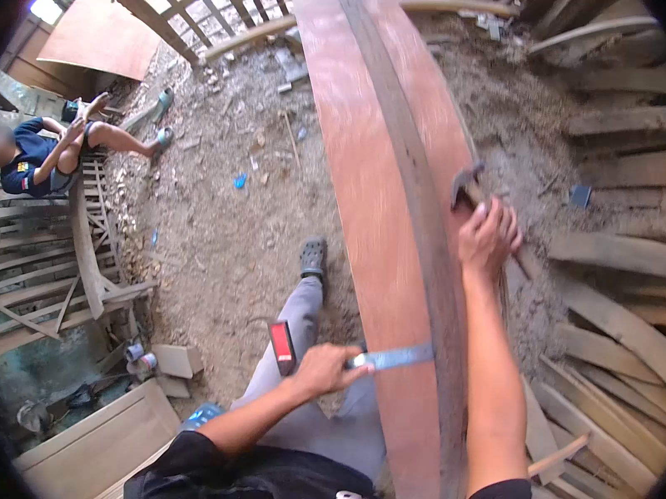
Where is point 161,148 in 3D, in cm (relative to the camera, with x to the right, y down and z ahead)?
(-117.1, -68.8, 134.8)

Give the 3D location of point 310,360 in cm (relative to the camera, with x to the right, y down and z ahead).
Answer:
(-4.0, 19.6, 42.0)

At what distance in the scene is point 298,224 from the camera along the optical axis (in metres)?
1.197

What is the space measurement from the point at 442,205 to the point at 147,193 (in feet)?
6.087

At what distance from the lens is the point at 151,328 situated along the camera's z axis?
4.876 feet

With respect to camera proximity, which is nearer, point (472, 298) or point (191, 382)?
point (472, 298)

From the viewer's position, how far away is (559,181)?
0.970 metres

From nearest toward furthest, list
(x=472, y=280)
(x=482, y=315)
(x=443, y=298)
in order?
(x=482, y=315)
(x=472, y=280)
(x=443, y=298)

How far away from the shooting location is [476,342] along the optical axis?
31.3 centimetres

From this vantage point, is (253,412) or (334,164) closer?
(253,412)

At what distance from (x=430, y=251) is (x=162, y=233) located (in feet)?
5.351

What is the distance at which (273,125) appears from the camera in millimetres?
1174

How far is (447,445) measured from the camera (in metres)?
0.389

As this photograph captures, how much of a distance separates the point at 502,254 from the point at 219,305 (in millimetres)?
1377

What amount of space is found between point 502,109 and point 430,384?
138.9 centimetres

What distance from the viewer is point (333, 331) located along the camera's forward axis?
1.180 metres

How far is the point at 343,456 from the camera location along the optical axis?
42.4cm

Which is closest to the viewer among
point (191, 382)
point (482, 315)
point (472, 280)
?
point (482, 315)

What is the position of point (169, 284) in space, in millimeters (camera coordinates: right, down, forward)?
(-1053, 219, 1397)

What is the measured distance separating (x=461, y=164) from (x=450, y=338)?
31.8 cm

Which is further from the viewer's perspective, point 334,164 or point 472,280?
point 334,164

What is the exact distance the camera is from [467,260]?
1.240 feet

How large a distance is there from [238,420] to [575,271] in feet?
5.274
